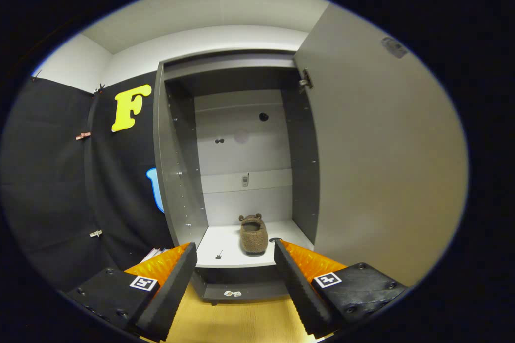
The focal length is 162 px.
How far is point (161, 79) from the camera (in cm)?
28.9
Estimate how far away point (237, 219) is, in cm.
63.6
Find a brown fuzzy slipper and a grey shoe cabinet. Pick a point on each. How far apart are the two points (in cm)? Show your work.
Brown fuzzy slipper: pixel (253, 234), depth ≈ 40.1 cm
Grey shoe cabinet: pixel (178, 190), depth ≈ 38.7 cm
Gap across the image ≈ 23.5 cm
Depth gap = 40.1 - 38.7 = 1.4 cm
Distance = sqrt(gap across the image^2 + depth gap^2) = sqrt(23.5^2 + 1.4^2) = 23.5 cm
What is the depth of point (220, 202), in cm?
62.9
